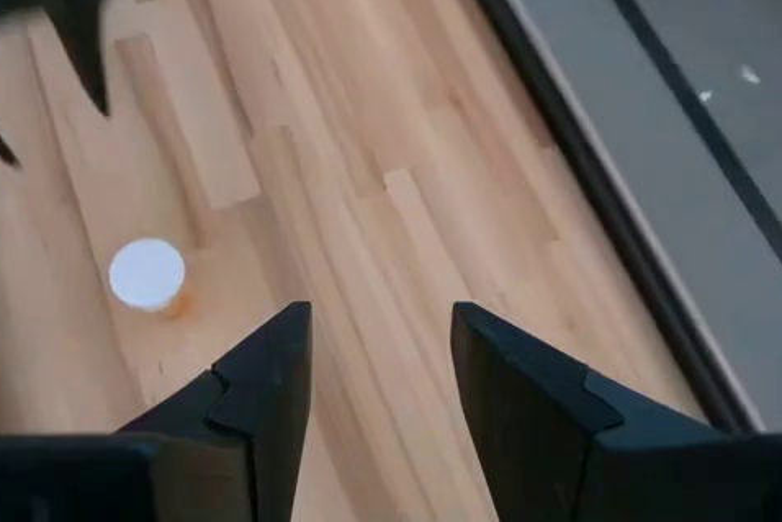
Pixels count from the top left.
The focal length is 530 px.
how wide would u say the round white cap at 148,267 is
Roughly is fine. Write numbers in words. Answer: four centimetres
